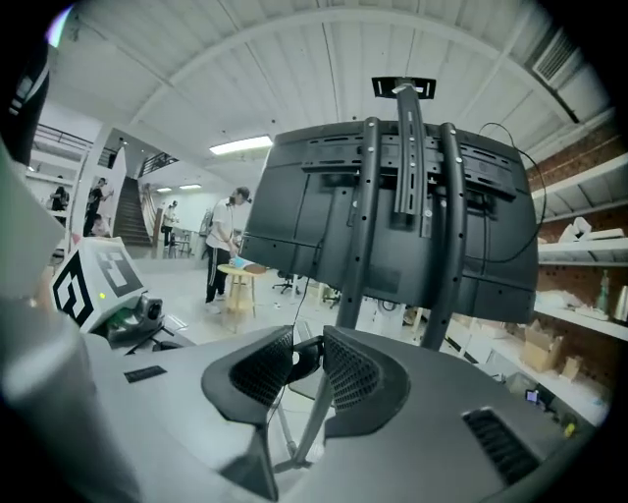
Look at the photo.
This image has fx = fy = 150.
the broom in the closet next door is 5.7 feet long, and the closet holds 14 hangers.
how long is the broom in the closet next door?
the broom is 5.7 feet long.
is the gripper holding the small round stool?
no, it isn't
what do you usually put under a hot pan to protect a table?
a trivet
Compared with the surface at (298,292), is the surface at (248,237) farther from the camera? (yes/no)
No
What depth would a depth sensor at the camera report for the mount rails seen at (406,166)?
0.33 metres
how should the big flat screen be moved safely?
slowly, upright, with two people
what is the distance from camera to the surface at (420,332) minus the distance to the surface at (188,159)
-0.71 metres
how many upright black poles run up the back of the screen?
two
